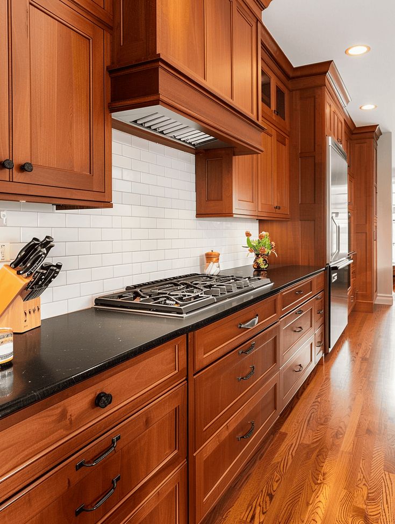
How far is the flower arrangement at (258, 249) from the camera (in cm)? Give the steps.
Edges: (261, 232), (261, 271)
Physical size ≈ 33.2 cm
Apparent size = 271 - 232 = 39 px
Focal length ≈ 400 px
Depth = focal length · physical size / apparent size = 400 · 33.2 / 39 = 340.5 cm
